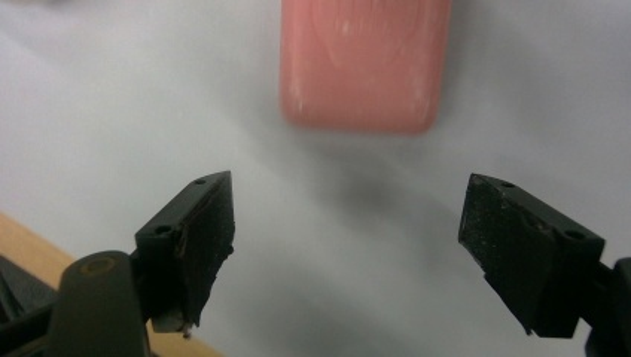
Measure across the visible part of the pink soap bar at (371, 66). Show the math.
Real size ~ 5.1 cm
Endpoints: (282, 66), (442, 66)
Size in pixels = 442 - 282 = 160 px
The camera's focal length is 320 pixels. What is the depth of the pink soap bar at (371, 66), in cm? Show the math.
Depth = focal length * real size / size in pixels = 320 * 5.1 / 160 = 10.2 cm
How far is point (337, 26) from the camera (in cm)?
9.8
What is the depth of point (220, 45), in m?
0.13
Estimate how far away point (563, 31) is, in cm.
11.9
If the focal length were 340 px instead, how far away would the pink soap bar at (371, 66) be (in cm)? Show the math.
Depth = focal length * real size / size in pixels = 340 * 5.1 / 160 = 10.8 cm
